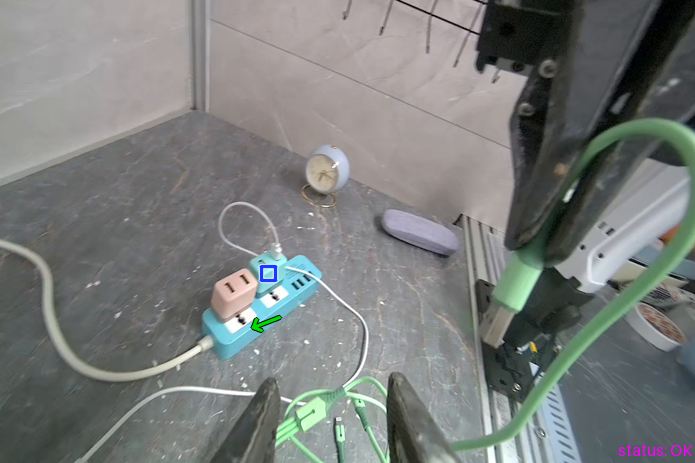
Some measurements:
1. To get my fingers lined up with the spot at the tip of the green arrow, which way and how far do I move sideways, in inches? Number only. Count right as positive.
-3.6
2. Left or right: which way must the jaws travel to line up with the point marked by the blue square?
left
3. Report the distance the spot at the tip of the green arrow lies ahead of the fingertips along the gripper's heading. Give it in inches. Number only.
7.2
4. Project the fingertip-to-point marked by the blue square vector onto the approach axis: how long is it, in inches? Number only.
8.4
